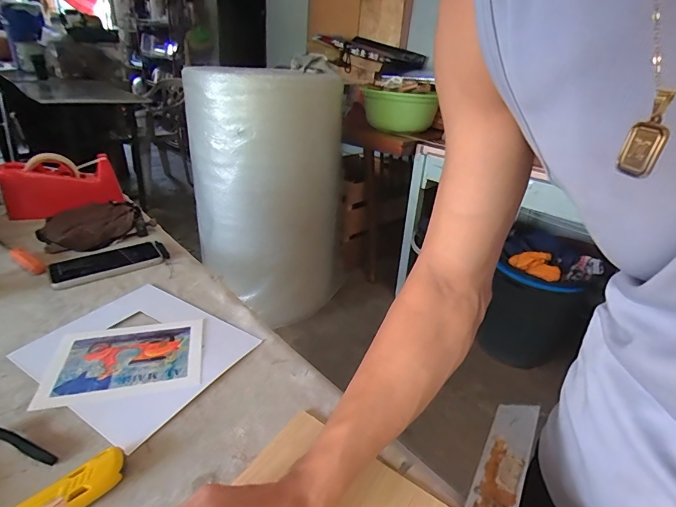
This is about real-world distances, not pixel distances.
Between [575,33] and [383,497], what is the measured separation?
0.355 m

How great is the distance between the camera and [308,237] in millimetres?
1744

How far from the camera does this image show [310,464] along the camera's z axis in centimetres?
30.1

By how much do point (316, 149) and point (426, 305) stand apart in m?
1.400

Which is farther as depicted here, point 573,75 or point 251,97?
point 251,97

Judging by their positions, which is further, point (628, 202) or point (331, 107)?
point (331, 107)

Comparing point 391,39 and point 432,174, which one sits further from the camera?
point 391,39

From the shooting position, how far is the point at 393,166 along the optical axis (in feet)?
7.168

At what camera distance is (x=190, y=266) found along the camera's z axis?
2.140ft

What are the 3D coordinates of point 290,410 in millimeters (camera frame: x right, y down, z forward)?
(-51, 167, 415)

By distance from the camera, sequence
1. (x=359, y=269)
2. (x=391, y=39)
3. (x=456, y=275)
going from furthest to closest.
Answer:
(x=391, y=39) > (x=359, y=269) > (x=456, y=275)

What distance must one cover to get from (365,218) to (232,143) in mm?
935

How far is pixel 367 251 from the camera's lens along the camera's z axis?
215.0 centimetres

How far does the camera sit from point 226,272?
1529mm

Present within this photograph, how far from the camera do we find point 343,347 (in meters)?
1.785

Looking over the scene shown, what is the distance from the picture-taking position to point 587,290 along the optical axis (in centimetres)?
146.2

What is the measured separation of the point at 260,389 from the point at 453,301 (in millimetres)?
238

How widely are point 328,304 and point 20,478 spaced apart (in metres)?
1.585

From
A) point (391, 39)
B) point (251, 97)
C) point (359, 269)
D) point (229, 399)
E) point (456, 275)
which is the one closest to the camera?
point (456, 275)

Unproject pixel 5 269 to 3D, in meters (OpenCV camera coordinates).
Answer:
(-0.536, 0.027, 0.627)

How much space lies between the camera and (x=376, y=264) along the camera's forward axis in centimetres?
217.9

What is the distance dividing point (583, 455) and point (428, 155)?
143.2 centimetres

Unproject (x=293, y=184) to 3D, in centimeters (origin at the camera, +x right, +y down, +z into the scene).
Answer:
(-18.3, -28.6, 161.9)
